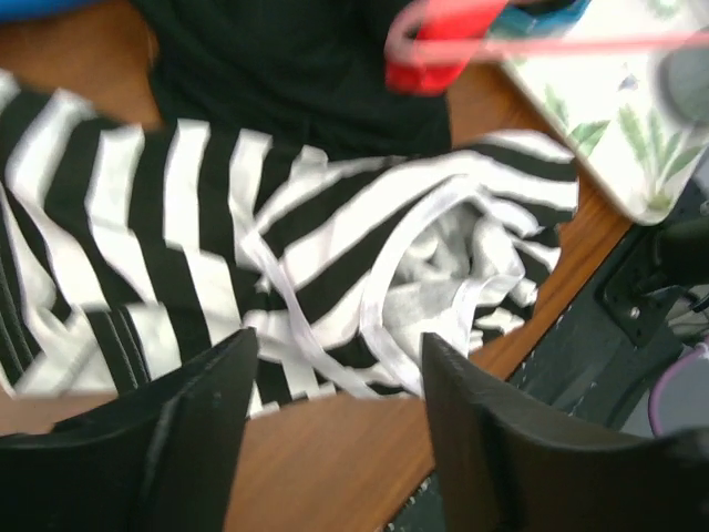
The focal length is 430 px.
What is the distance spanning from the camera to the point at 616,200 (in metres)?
0.402

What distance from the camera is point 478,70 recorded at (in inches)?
14.73

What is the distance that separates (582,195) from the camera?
40.4cm

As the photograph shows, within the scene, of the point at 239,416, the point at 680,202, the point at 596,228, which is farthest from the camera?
the point at 680,202

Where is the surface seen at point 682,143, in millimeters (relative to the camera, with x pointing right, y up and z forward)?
(349, 137, 463)

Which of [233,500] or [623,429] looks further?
[623,429]

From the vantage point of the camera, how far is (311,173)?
0.241 metres

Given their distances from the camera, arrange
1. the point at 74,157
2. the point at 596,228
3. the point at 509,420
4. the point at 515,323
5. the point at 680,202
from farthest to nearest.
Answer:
1. the point at 680,202
2. the point at 596,228
3. the point at 515,323
4. the point at 74,157
5. the point at 509,420

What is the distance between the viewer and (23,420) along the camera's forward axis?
228mm

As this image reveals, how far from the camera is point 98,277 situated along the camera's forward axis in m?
0.227

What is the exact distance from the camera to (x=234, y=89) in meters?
0.264

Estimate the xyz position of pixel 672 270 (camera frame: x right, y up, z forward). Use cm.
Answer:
(28.6, -0.1, 39.2)

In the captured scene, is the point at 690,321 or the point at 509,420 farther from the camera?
the point at 690,321

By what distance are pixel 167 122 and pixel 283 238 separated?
0.388ft

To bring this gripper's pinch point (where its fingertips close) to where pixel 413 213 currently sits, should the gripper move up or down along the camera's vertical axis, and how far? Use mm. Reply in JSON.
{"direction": "up", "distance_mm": 54}

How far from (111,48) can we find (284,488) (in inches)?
11.71

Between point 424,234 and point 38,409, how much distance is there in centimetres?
24.2

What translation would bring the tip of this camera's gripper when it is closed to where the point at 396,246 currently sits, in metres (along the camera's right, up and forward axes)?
(0.026, 0.037, 0.081)

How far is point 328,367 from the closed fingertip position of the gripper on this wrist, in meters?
0.076

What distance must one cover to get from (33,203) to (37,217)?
10 mm

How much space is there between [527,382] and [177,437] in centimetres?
32.4

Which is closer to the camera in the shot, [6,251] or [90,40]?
[6,251]

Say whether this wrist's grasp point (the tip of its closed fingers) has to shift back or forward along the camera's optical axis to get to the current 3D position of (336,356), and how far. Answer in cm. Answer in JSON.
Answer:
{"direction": "forward", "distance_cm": 6.6}

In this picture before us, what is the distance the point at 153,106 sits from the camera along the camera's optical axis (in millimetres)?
272

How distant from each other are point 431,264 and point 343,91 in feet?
0.424

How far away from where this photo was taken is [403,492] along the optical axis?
0.301m

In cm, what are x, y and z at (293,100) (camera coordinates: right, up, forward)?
(-4.3, 10.7, 27.1)
